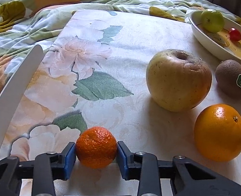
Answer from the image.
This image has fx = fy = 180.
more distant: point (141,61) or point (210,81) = point (141,61)
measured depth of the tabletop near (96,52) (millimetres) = 255
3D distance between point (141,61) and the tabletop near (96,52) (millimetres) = 66
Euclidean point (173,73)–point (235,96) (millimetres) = 126
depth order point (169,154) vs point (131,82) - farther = point (131,82)
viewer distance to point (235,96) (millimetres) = 214
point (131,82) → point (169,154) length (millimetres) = 100
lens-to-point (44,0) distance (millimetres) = 716
